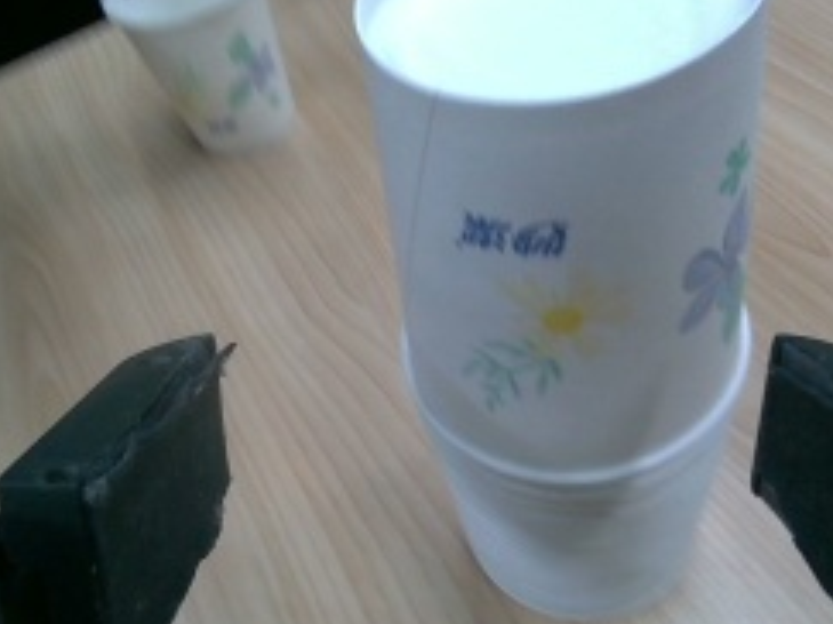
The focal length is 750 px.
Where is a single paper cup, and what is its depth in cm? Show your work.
Location: (203, 42)
Edge pixels: (141, 57), (271, 28)
Span in pixels = √((271 - 141)² + (57 - 28)²) = 133 px
Real span ≈ 5.9 cm
Depth = focal length · real span / span in pixels = 750 · 5.9 / 133 = 33.3 cm
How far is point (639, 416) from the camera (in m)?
0.13
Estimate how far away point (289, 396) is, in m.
0.29
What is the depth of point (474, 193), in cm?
10.1
